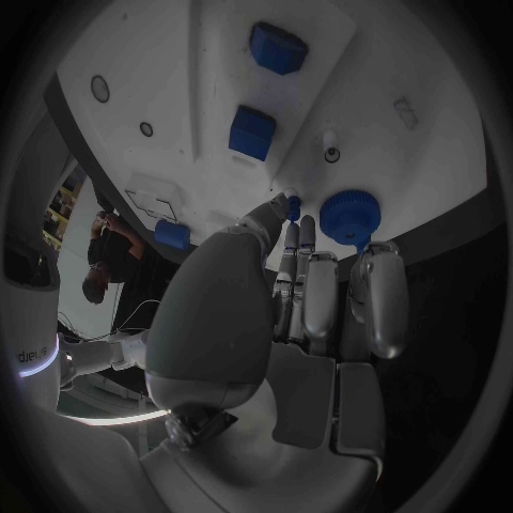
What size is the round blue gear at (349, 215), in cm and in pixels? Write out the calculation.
True size ≈ 4.8 cm
Edge pixels: (337, 242), (362, 191)
Size in pixels = √((362 - 337)² + (242 - 191)²) = 57 px
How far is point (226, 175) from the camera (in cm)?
11.4
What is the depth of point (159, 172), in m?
0.130
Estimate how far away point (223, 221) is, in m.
0.187
